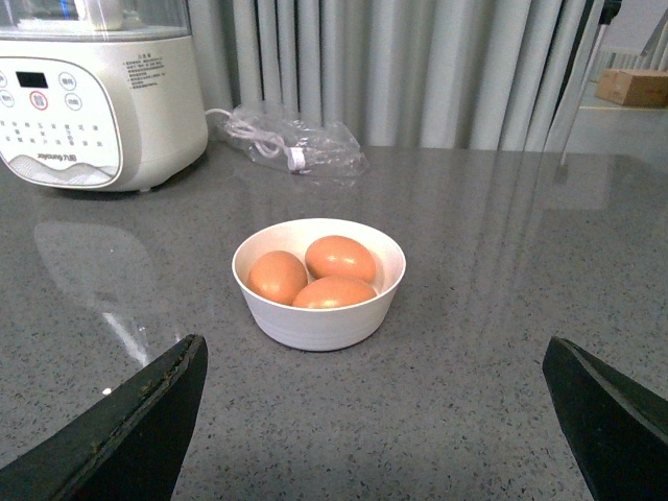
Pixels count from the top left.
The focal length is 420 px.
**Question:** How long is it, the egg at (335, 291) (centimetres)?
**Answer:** About 4.9cm

